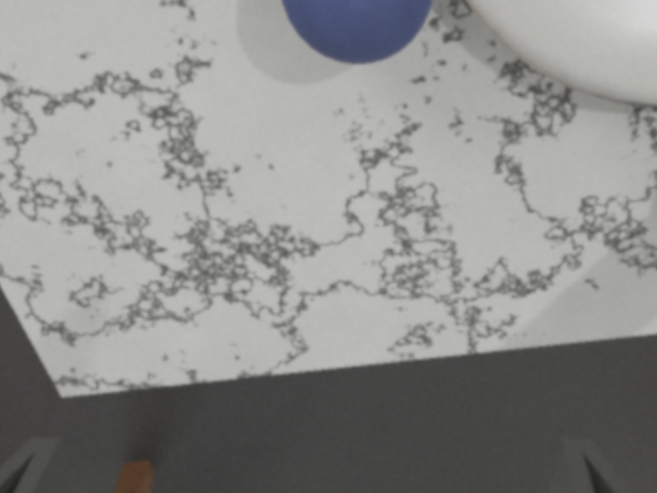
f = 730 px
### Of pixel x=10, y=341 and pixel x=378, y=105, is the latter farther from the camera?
no

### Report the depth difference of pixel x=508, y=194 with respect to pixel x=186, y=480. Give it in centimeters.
Depth difference is -145.3cm.

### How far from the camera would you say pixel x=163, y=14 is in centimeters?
That's 35.7cm.

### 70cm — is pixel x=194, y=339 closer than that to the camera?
yes

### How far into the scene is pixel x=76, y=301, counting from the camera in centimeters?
Its depth is about 47.1cm.

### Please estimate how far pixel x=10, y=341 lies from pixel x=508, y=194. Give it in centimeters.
Estimated: 142.8cm.

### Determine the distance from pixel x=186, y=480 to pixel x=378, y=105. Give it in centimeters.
approx 166.2cm

